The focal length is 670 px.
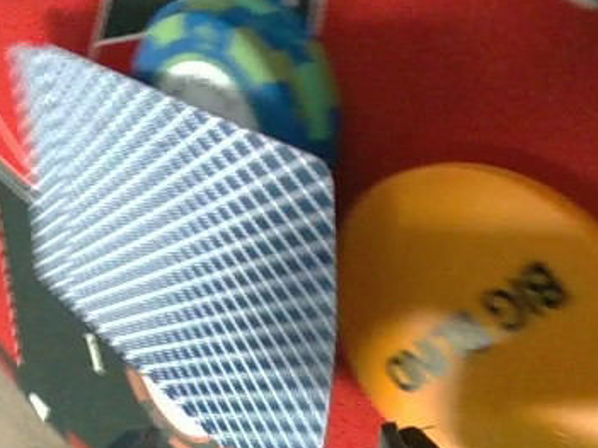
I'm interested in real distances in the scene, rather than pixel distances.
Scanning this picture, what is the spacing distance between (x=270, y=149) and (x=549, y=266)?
3.9cm

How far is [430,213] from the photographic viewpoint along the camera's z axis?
92 millimetres

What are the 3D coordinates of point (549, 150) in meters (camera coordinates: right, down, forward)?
(0.030, -0.009, 0.081)

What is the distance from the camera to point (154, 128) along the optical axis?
111mm

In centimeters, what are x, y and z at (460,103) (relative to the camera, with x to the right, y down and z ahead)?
(2.1, -1.6, 8.7)

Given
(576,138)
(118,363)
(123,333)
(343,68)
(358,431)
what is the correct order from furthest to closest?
(118,363)
(123,333)
(358,431)
(343,68)
(576,138)

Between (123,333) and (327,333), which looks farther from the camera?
(123,333)

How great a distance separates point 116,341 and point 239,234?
61mm

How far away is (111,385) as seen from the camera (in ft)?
0.650

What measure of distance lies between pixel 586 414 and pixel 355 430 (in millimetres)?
49

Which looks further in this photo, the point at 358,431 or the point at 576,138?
the point at 358,431

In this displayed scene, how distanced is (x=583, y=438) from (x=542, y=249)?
0.025 metres

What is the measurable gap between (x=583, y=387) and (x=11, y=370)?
0.804 ft

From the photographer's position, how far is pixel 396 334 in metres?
0.102

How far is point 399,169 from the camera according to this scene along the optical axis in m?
0.097

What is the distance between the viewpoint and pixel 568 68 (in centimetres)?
7.6

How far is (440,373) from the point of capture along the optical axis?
0.323 ft

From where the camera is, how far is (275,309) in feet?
0.341

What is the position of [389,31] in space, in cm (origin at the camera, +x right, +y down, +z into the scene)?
(1.2, -2.6, 9.1)

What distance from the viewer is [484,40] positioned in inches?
3.23

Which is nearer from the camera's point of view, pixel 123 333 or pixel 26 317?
pixel 123 333

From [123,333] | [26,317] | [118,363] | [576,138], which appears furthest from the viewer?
[26,317]

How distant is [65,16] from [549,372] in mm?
125
